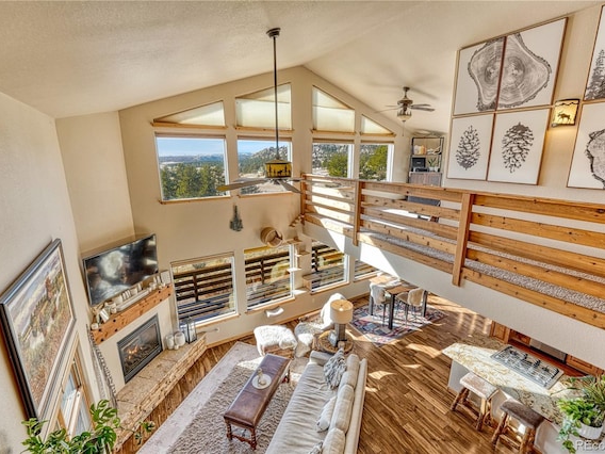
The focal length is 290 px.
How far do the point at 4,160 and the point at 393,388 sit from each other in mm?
5465

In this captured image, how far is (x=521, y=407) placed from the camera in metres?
3.63

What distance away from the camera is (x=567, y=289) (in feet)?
8.13

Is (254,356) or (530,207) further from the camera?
(254,356)

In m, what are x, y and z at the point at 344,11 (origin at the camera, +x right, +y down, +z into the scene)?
(0.43, -2.20, 2.92)

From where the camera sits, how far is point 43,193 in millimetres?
2521

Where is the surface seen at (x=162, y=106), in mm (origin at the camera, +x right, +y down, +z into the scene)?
(-2277, -1964, 4651)

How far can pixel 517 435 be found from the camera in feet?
12.8

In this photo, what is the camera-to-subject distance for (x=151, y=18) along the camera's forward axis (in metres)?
1.59

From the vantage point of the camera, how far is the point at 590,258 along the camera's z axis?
230 cm

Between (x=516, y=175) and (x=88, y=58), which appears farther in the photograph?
(x=516, y=175)

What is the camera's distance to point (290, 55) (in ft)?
14.7

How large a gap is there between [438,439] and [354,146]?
568 cm

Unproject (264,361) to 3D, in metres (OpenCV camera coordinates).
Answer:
(-0.61, 2.18, 4.62)

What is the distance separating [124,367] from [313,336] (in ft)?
10.4

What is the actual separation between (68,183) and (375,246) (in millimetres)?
4123

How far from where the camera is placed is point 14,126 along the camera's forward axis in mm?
2089

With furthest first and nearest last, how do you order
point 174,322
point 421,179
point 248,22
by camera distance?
point 421,179, point 174,322, point 248,22

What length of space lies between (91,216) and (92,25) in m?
3.25

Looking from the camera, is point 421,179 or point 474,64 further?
point 421,179

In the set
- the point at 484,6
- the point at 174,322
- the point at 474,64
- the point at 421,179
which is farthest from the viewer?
the point at 421,179

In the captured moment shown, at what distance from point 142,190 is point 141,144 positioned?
731 mm

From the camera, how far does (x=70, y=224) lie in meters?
3.46
